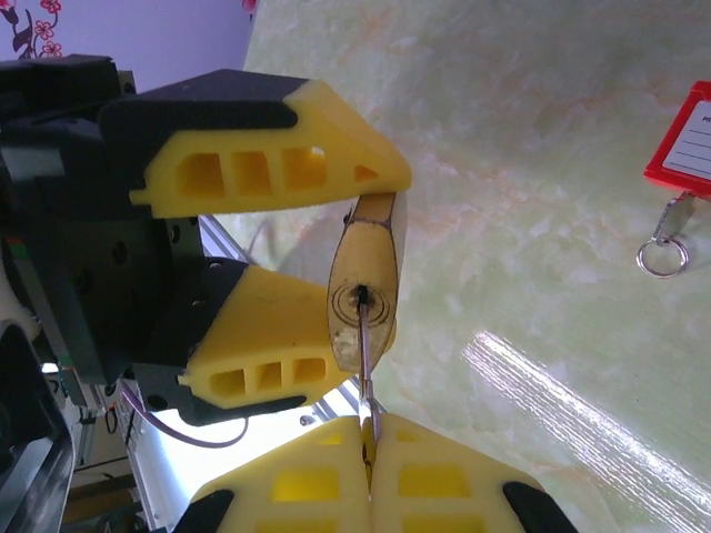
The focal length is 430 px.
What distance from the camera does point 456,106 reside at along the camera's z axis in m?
0.31

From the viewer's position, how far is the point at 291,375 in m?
0.13

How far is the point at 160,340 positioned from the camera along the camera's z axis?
0.13 metres

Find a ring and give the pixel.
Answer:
(661, 258)

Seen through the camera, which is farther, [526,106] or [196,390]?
[526,106]

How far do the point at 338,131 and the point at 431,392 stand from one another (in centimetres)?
25.7

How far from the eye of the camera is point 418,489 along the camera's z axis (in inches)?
2.72

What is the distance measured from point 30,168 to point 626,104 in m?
0.26

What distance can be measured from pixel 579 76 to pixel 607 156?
0.05 m

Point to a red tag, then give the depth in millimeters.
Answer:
[690,132], 188 millimeters

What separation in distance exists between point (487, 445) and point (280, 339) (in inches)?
8.22

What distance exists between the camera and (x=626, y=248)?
0.735 ft

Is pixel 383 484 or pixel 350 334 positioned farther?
pixel 350 334

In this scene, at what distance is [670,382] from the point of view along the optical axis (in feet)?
0.68

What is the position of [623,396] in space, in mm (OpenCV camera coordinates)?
(137, 67, 222)

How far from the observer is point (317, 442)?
7.5cm

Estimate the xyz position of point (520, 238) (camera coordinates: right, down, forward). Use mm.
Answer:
(101, -18, 269)

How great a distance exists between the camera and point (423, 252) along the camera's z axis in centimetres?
32.7

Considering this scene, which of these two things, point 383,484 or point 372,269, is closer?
point 383,484
